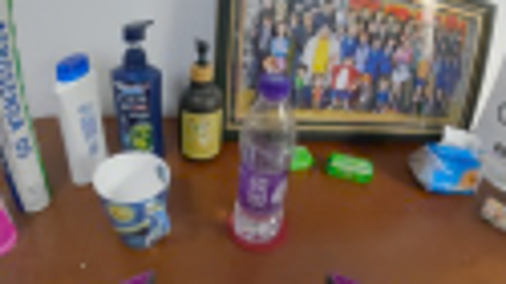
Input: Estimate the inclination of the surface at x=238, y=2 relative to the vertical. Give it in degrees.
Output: 9
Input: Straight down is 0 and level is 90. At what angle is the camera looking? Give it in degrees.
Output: 55
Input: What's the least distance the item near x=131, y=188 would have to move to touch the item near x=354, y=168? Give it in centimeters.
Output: 28.6
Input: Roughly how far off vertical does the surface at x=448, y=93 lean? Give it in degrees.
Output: 11
